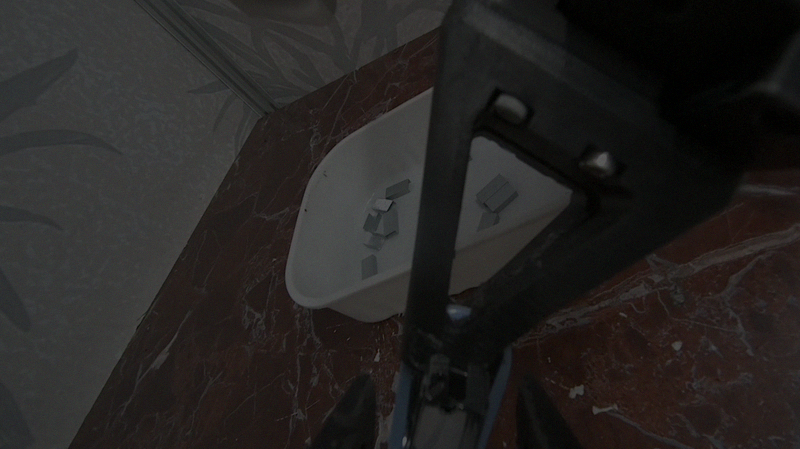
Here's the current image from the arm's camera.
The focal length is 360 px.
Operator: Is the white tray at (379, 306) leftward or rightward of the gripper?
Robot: left
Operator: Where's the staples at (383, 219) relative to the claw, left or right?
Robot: left
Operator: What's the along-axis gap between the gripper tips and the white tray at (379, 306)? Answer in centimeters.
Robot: 12.6 cm
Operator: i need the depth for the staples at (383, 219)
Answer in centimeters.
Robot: 33.9 cm
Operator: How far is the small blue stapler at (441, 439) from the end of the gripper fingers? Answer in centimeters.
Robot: 1.1 cm
